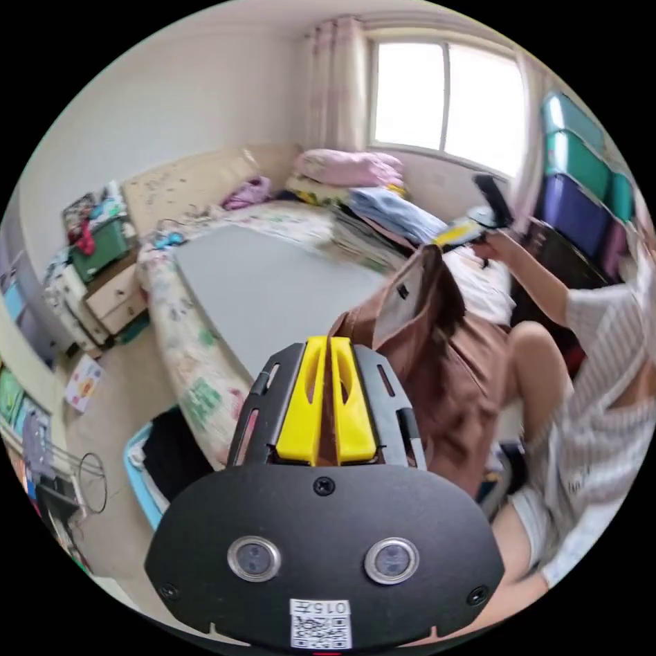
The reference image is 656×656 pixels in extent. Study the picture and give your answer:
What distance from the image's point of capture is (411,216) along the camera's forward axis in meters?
0.729

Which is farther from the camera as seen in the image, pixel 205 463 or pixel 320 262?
pixel 320 262

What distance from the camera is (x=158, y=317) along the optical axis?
2.089 ft

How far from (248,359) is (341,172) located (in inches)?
64.95

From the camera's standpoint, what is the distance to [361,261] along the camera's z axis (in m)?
0.820

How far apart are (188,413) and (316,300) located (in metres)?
0.505

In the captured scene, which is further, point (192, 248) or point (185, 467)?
point (192, 248)

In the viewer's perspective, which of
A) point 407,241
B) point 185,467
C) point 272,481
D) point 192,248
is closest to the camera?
point 272,481

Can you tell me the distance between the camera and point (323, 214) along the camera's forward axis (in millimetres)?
1369

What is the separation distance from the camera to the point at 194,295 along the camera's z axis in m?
0.681

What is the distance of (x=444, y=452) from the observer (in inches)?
11.60

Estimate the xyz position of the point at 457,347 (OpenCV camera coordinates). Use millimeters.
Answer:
(355, 52, 463)

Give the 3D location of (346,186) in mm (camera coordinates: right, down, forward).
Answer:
(155, -1201, 1394)

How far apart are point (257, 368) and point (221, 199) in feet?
7.038

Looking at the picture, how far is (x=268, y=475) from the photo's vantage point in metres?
0.046

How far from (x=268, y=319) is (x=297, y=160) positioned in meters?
1.889

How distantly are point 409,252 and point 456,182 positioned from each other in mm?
1524

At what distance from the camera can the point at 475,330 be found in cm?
51.3

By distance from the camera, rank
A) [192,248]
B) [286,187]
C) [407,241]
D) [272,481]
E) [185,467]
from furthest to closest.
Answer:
[286,187]
[192,248]
[407,241]
[185,467]
[272,481]

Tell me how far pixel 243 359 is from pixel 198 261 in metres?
0.763

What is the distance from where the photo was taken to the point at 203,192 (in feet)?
4.868

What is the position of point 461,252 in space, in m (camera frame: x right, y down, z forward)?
(0.816, -0.470, 0.976)
